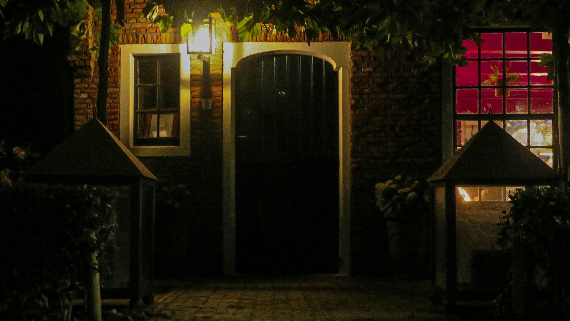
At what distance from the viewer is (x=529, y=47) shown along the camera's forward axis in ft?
36.7

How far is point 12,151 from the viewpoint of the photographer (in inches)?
436

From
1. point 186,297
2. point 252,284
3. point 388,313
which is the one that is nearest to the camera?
point 388,313

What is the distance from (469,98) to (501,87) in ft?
1.71

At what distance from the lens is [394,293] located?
8717 millimetres

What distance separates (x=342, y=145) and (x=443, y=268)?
13.4 feet

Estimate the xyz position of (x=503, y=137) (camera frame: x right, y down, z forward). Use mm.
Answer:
(2233, -235, 7294)

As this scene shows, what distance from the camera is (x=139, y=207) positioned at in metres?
7.10

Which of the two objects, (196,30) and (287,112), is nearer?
(196,30)

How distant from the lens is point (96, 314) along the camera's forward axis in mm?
5976

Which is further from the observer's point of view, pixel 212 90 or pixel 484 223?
pixel 212 90

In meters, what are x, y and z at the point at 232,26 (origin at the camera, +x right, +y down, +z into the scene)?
(-0.81, -2.07, 11.10)

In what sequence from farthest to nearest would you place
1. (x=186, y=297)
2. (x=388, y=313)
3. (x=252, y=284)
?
(x=252, y=284), (x=186, y=297), (x=388, y=313)

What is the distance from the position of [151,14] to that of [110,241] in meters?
2.81

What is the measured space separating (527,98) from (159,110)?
5788 mm

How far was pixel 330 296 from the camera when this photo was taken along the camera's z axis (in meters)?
8.46

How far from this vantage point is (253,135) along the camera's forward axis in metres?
11.2

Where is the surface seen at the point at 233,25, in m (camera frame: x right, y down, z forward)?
(-0.80, -2.09, 11.09)

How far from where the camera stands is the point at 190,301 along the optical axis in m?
7.98

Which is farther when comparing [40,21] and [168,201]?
[168,201]

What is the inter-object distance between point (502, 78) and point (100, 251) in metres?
7.46

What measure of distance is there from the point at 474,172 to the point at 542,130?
4.63m

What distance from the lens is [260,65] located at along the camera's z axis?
1134 centimetres
